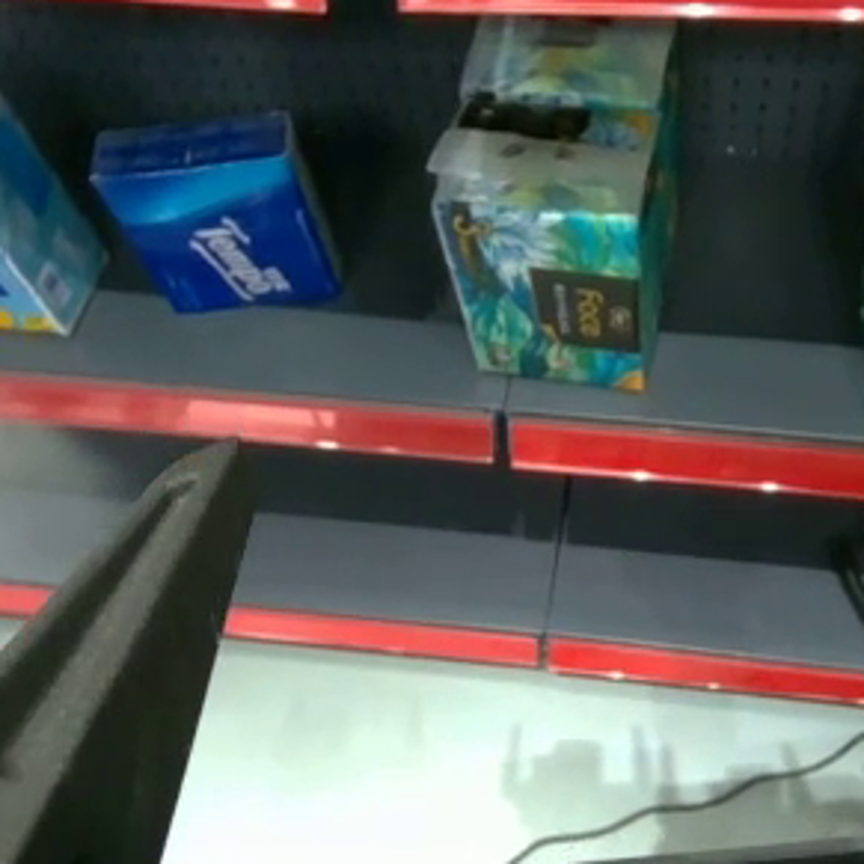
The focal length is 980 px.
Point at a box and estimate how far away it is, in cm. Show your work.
Pixel: (203, 185)
Edges: (123, 226), (314, 205)
Size in pixels = sqrt((314 - 123)**2 + (226 - 205)**2) = 192 px
Real size ~ 14.5 cm
Distance = focal length * real size / size in pixels = 980 * 14.5 / 192 = 74.0 cm
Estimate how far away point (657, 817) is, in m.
1.125
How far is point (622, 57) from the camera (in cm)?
64.6
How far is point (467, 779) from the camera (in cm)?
115.4
